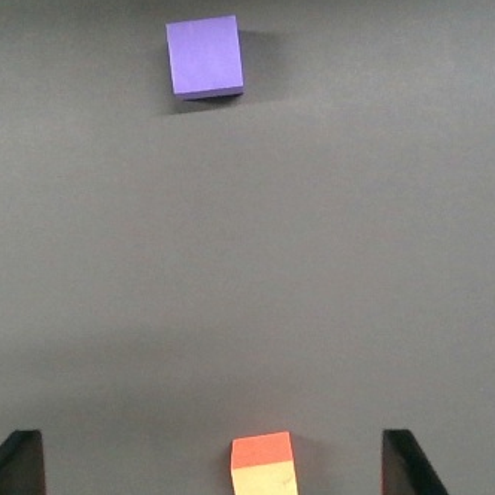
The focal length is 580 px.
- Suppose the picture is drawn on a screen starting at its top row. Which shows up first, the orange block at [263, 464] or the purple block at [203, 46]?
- the purple block
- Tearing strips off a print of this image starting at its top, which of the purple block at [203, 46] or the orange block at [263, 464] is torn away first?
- the purple block
